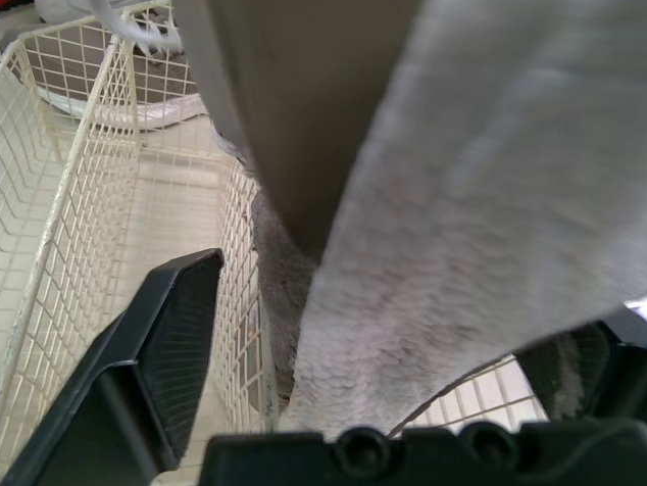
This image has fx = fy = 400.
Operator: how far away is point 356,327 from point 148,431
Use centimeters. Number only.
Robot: 4.0
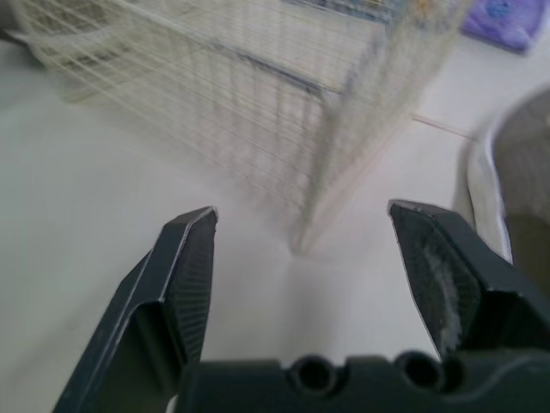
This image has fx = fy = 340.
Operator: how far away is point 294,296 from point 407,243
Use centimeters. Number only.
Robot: 9.7
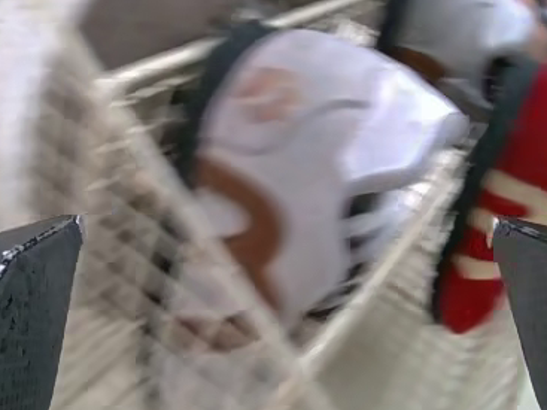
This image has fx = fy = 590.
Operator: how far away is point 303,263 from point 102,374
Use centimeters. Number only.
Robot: 15.5
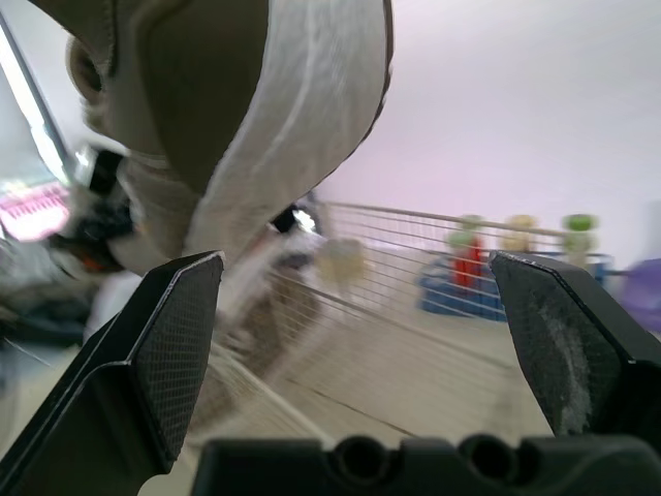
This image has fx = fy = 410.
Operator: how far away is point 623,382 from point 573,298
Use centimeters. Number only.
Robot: 1.6
